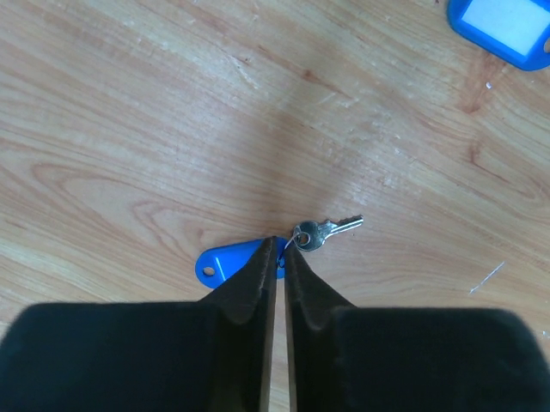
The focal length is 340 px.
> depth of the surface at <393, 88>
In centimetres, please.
Approximately 12.9 centimetres.
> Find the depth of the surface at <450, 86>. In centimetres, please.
Looks like 12.9 centimetres.
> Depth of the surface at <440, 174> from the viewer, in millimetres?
About 143 millimetres.
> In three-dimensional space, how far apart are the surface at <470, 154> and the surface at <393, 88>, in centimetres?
Around 4.4 centimetres, point to point.
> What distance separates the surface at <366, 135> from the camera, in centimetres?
That's 13.6 centimetres.
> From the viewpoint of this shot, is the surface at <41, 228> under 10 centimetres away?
No
